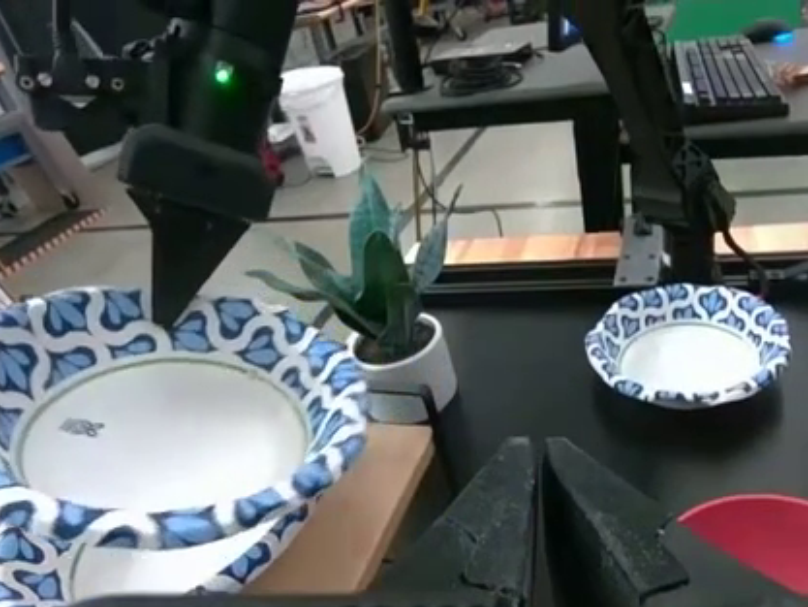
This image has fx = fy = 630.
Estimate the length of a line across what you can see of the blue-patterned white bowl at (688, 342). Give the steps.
True size: about 18.2 cm
Opposite edges: (586, 346), (789, 346)
Size in the image = 789 - 586 = 203 px
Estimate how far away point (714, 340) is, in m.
0.635
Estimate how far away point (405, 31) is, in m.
1.136
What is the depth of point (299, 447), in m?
0.356
